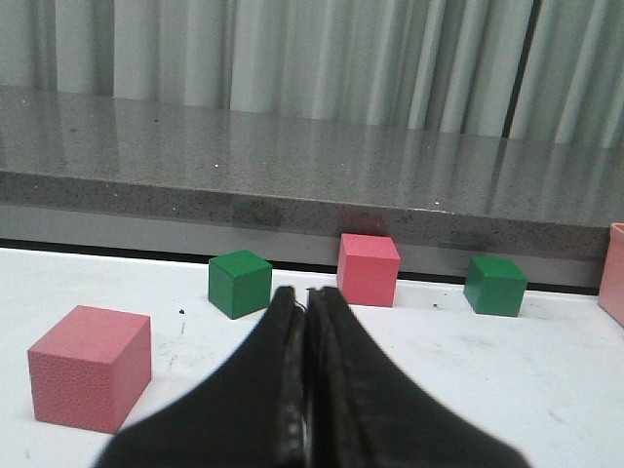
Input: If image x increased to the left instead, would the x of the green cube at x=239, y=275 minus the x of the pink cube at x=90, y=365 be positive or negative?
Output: negative
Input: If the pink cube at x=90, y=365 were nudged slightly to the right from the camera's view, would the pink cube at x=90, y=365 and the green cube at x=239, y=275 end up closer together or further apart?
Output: closer together
